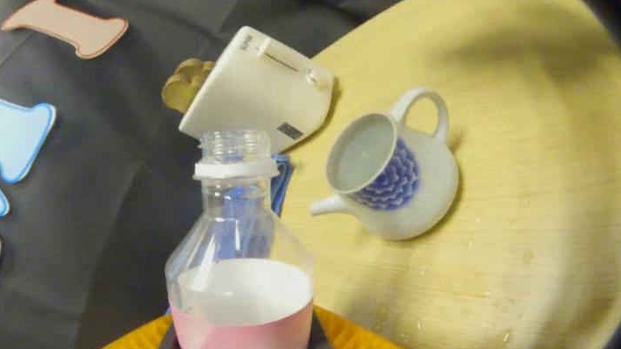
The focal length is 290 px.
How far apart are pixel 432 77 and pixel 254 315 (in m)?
0.299

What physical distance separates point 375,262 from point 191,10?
63.7 cm

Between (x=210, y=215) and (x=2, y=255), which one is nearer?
(x=210, y=215)

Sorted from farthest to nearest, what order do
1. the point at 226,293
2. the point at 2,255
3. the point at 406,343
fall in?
1. the point at 2,255
2. the point at 406,343
3. the point at 226,293

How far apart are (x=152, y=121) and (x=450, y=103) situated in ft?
1.455

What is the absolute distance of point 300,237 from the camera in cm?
31.7

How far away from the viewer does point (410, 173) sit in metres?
0.164

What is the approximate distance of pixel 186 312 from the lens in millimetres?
82

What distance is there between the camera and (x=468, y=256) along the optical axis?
16.1 centimetres

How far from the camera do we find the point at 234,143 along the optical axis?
0.097 meters

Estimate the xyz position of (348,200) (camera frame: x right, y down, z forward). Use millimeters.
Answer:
(25, 18, 179)

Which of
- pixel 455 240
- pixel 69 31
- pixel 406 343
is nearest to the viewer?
pixel 406 343

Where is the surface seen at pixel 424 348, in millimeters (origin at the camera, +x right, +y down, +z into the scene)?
(85, 123, 141)

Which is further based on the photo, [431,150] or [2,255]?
[2,255]

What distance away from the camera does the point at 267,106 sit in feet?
1.104

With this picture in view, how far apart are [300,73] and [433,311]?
32.8cm

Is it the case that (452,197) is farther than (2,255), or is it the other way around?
(2,255)

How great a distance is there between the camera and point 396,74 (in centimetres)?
32.8

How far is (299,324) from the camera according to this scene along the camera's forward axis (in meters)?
0.093

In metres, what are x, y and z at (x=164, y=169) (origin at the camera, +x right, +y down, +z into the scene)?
(-0.242, -0.012, 0.423)

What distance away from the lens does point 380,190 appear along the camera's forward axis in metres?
0.165

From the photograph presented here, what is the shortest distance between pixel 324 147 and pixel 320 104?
0.065m

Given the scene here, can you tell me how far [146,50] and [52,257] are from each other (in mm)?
466
